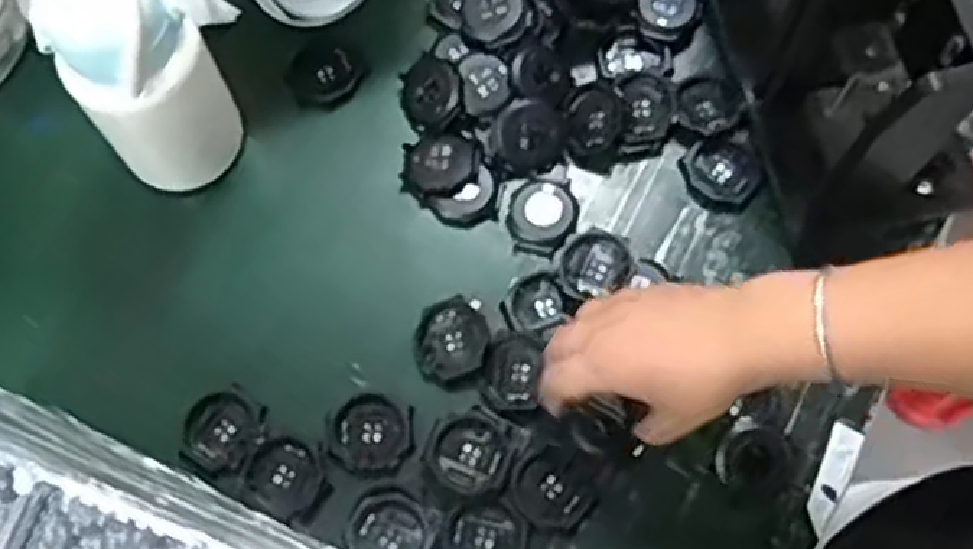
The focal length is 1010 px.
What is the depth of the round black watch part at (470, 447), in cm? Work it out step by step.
Opposite edges: (432, 431), (509, 470)
True size ≈ 5.3 cm
Size in the image = √((509 − 432)² + (470 − 431)²) = 86 px
Distance = focal length × true size / size in the image = 1010 × 5.3 / 86 = 62.2 cm
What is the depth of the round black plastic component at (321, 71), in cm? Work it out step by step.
Opposite edges: (285, 75), (366, 74)
True size ≈ 5.8 cm
Size in the image = √((366 − 285)² + (75 − 74)²) = 81 px
Distance = focal length × true size / size in the image = 1010 × 5.8 / 81 = 72.3 cm
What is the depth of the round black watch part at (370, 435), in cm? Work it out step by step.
Opposite edges: (328, 437), (413, 437)
True size ≈ 5.3 cm
Size in the image = 413 − 328 = 85 px
Distance = focal length × true size / size in the image = 1010 × 5.3 / 85 = 63.0 cm
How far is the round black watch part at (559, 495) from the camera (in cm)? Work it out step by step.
Opposite edges: (523, 464), (582, 521)
True size ≈ 5.0 cm
Size in the image = √((582 − 523)² + (521 − 464)²) = 82 px
Distance = focal length × true size / size in the image = 1010 × 5.0 / 82 = 61.6 cm
